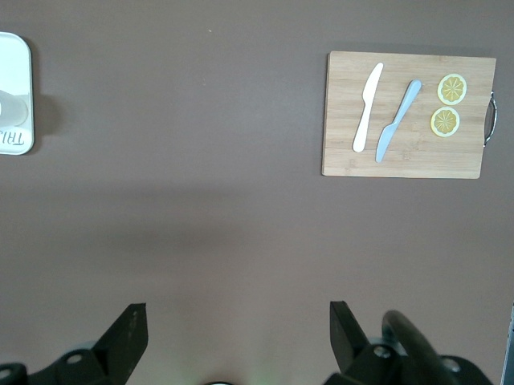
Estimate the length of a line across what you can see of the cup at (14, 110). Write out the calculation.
Real size ≈ 5.3 cm
Endpoints: (14, 95), (14, 125)
Size in the image = 125 − 95 = 30 px
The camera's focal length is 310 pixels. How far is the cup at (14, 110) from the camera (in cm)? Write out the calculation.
Distance = focal length × real size / size in the image = 310 × 5.3 / 30 = 54.8 cm
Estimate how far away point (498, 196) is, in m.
0.661
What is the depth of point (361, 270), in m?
0.673
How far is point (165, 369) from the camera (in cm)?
69.1
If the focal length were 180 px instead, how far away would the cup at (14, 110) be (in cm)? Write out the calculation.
Distance = focal length × real size / size in the image = 180 × 5.3 / 30 = 31.8 cm
